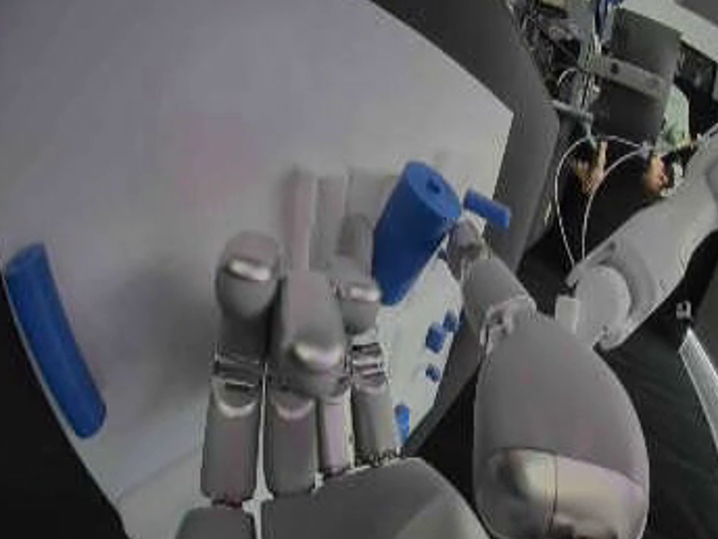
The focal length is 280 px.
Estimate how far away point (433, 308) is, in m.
0.292
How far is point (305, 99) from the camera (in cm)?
10.1
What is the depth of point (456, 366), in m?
0.542
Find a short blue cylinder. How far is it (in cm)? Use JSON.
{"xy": [420, 207], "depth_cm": 13.5}
